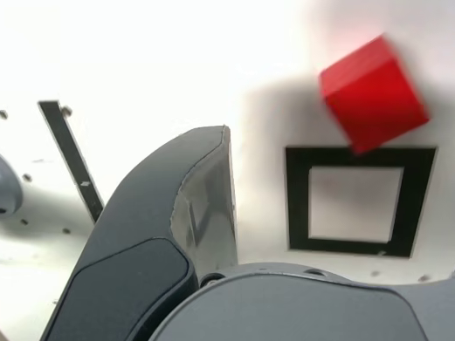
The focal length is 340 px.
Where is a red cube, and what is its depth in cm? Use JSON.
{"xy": [373, 93], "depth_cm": 16.6}
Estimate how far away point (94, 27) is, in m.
0.223
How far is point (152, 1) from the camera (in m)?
0.205
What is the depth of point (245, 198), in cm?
27.5
